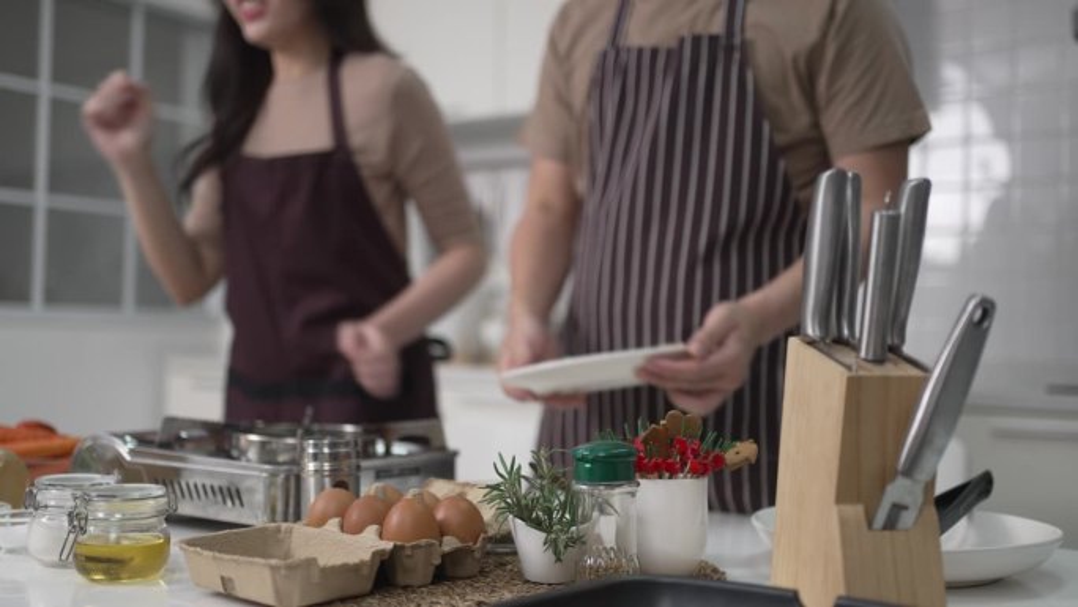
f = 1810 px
The point at (x=574, y=519) and the point at (x=200, y=491): how much farther off is the second one?
A) 0.19 m
B) 0.13 m
C) 0.27 m
C
Tell me how far into the scene the spice shaker @ (x=607, y=508) sits, measured from the camera.
A) 1.29 m
B) 2.58 m
A
Report the depth value at the point at (x=823, y=346).
A) 1.93 m
B) 0.80 m
C) 3.00 m
D) 1.24 m
D
How far into the scene is the point at (x=895, y=510), counting from the camera?
A) 0.64 m
B) 1.16 m
C) 0.35 m
D) 2.13 m
B
